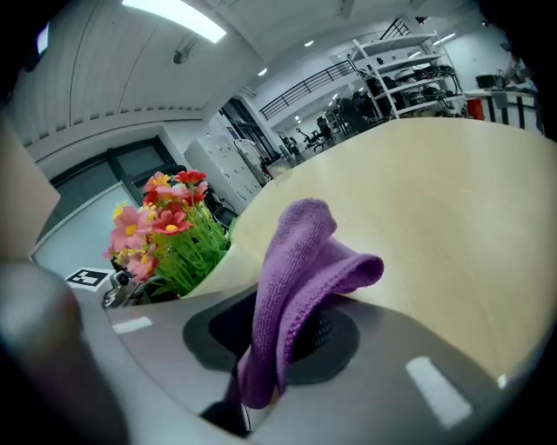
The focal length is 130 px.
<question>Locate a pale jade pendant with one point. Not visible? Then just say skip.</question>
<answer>skip</answer>
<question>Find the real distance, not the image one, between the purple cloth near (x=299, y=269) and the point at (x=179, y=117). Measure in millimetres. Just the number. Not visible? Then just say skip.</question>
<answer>3454</answer>
